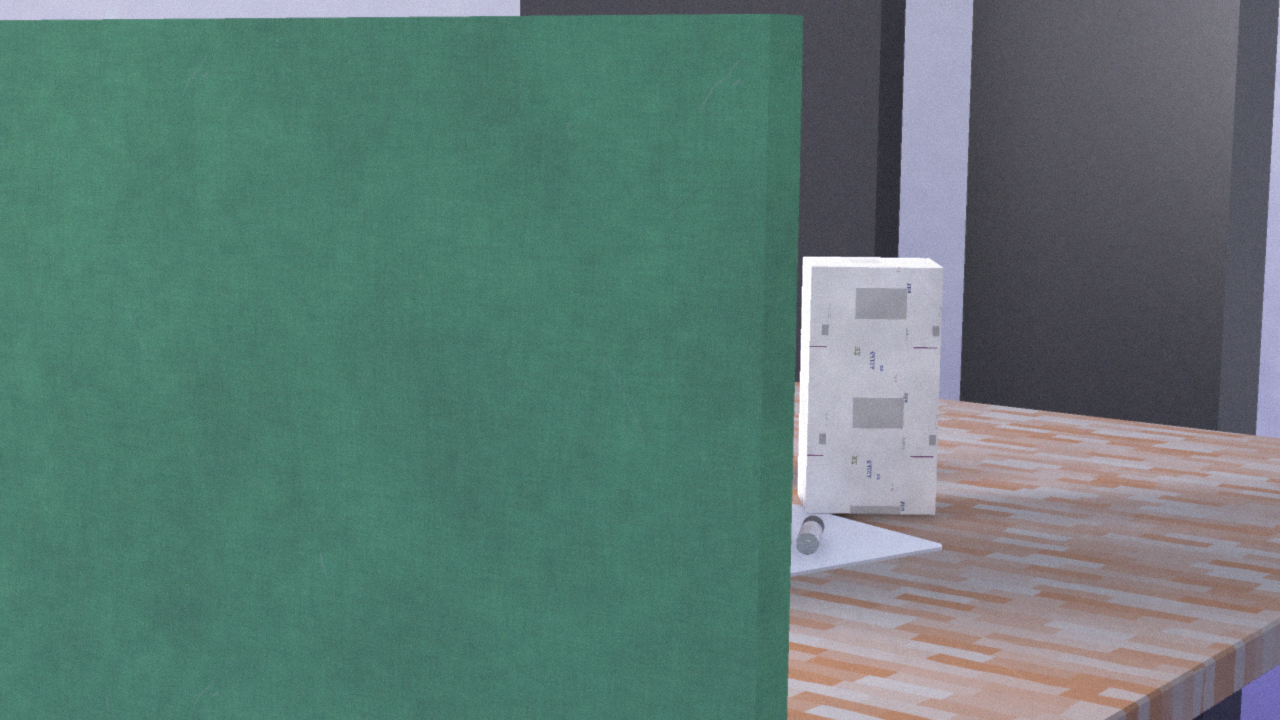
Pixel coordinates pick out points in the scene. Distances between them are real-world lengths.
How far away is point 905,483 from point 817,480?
59mm

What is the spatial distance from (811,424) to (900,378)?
0.219ft

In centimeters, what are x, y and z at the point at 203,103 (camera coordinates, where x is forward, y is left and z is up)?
(81.8, 17.3, 10.2)

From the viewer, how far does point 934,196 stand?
17.560 feet

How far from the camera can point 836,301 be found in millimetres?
1368

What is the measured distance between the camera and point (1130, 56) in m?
2.88

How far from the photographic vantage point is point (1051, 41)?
9.657 feet

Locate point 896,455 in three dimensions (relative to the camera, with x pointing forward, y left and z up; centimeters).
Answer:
(138.2, -17.2, -6.4)

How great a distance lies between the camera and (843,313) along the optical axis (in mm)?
1369

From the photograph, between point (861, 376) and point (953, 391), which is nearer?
point (861, 376)

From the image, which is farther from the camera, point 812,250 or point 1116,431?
point 812,250

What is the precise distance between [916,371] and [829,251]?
5.381ft

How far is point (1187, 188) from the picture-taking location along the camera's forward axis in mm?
2846

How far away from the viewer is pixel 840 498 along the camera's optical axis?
4.548ft

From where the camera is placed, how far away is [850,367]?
1.37 m

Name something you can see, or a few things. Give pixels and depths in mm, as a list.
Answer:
- battery [810,535]: 1267 mm

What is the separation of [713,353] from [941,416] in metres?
1.15

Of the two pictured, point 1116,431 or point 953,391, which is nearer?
point 1116,431
